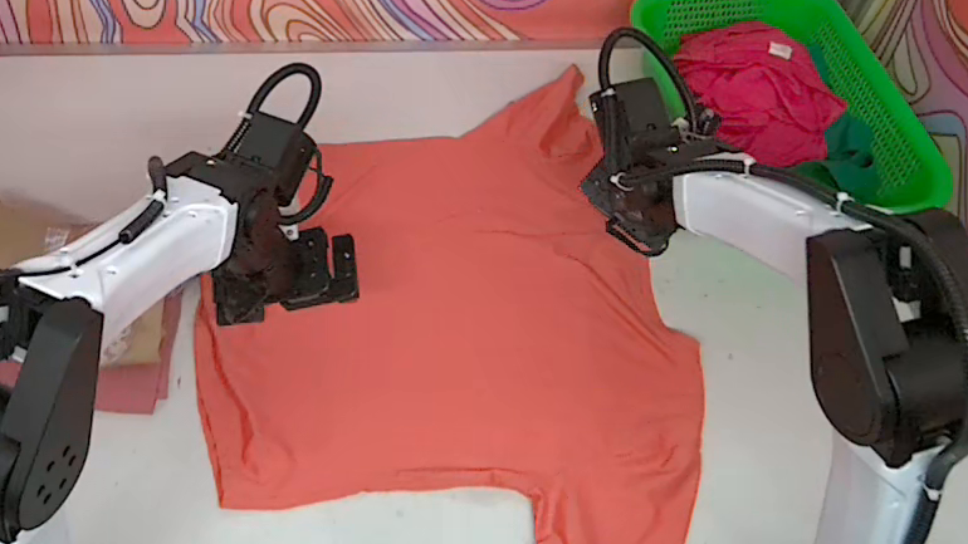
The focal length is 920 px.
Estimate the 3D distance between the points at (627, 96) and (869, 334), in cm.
33.2
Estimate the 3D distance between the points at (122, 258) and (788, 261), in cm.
43.7
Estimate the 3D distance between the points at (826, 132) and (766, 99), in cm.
8.1
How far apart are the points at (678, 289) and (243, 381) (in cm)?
48.0
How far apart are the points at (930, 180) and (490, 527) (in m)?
0.612
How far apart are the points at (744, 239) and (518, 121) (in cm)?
48.8
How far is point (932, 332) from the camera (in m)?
0.551
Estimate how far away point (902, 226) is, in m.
0.570
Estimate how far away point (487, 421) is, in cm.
91.5
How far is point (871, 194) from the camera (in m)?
1.064
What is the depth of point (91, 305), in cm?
51.8
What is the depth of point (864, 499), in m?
0.583
